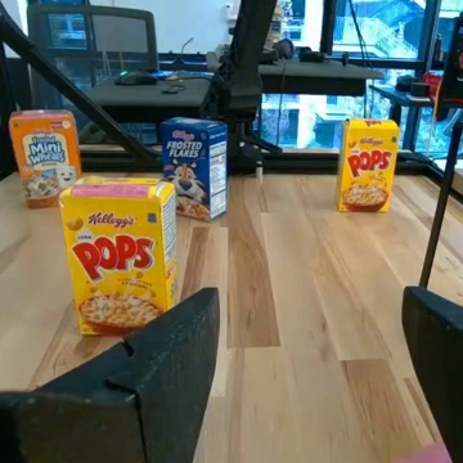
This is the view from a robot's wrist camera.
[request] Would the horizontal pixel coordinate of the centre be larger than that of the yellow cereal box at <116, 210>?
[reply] yes
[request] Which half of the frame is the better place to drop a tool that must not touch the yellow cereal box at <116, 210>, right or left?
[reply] right
